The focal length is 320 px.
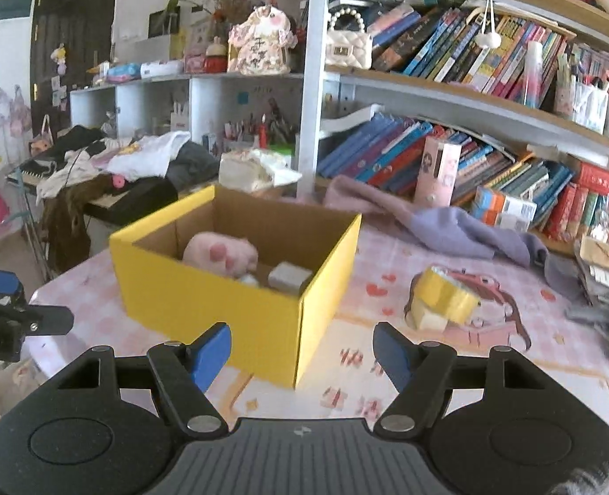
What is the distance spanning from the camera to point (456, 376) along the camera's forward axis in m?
0.080

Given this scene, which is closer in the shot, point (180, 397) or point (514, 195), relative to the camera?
point (180, 397)

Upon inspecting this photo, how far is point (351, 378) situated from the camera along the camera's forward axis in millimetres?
333

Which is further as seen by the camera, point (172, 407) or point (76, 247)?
point (76, 247)

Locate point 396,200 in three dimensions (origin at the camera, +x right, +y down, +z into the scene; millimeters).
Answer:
(187, -95, 645)

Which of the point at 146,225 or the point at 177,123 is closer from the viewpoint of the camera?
the point at 146,225

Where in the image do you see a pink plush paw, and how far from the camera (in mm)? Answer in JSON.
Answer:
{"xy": [221, 254], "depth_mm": 413}

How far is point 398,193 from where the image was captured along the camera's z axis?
30.73 inches

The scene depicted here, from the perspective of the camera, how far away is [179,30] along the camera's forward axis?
102.7cm

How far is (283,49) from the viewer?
680 mm

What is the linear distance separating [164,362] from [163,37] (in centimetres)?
139.6

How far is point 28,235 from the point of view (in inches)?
35.11

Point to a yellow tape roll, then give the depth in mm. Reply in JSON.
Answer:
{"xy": [446, 296], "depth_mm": 395}

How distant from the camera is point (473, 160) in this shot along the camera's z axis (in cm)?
67.5

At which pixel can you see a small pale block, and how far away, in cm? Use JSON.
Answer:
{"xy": [428, 319], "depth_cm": 39.9}

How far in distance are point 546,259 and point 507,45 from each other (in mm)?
479

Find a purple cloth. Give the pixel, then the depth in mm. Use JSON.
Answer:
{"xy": [452, 226], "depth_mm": 597}

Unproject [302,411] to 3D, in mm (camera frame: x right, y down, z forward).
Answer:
(-1, 159, 293)

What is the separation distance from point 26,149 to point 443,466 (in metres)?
2.756

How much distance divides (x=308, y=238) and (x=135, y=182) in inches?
21.54

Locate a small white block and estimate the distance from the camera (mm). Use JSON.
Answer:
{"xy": [287, 277], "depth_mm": 449}

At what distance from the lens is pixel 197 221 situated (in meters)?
0.478
